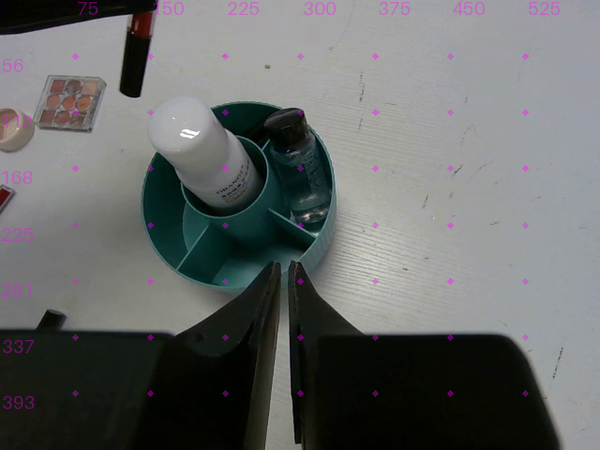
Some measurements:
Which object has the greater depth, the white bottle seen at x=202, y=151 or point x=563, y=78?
Out of the white bottle seen at x=202, y=151 and point x=563, y=78, the one further from the camera is point x=563, y=78.
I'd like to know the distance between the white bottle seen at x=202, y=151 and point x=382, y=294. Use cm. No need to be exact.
Straight-line distance, the white bottle seen at x=202, y=151 to point x=382, y=294: 21 centimetres.
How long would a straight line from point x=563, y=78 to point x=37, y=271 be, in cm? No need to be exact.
The segment joining point x=563, y=78 and point x=37, y=271 has a length of 57 centimetres.
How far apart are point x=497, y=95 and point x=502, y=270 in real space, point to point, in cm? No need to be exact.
Point x=502, y=270 lies at a distance from point x=497, y=95 of about 18 centimetres.
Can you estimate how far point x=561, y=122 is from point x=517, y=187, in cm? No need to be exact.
The distance from point x=517, y=187 to point x=561, y=122 is 8 centimetres.
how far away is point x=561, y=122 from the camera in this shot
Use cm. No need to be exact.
The distance between the camera and point x=561, y=122 comes out to 35 centimetres.
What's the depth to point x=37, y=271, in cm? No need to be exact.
Point x=37, y=271 is at a depth of 38 centimetres.
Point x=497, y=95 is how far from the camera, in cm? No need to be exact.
Point x=497, y=95 appears at a camera distance of 37 centimetres.
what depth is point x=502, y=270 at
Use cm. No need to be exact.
Along the camera's viewing axis, point x=502, y=270 is 32 centimetres out.
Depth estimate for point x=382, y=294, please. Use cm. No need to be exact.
Point x=382, y=294 sits 33 centimetres from the camera.
